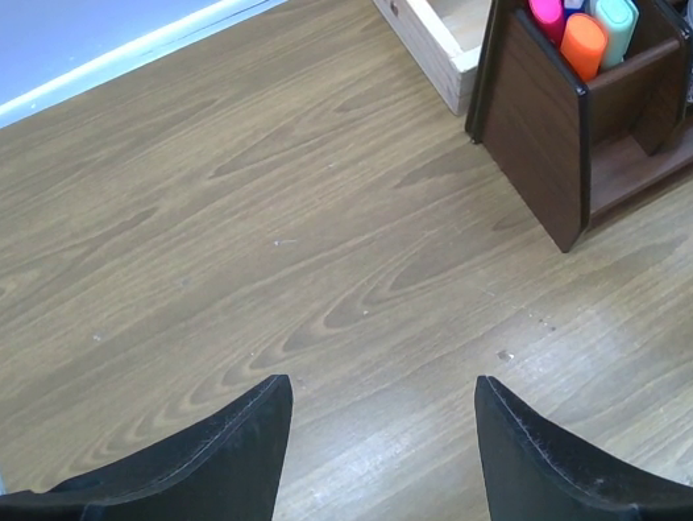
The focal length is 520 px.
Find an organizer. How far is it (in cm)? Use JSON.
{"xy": [580, 145], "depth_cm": 31.2}
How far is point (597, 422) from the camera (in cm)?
36.3
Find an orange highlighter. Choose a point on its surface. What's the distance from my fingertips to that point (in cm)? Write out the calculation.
Where the fingertips would meet: at (381, 388), depth ~ 14.9 cm
Orange highlighter: at (586, 40), depth ~ 27.8 cm
Ahead = object depth - fingertip depth = 27.8 - 14.9 = 12.9 cm
Right of the fingertips ~ 10.6 cm
Down from the fingertips ~ -17.2 cm
Distance = sqrt(ahead**2 + right**2 + down**2) = sqrt(12.9**2 + 10.6**2 + (-17.2)**2) = 24.0 cm
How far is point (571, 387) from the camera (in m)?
0.37
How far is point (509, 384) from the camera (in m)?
0.37
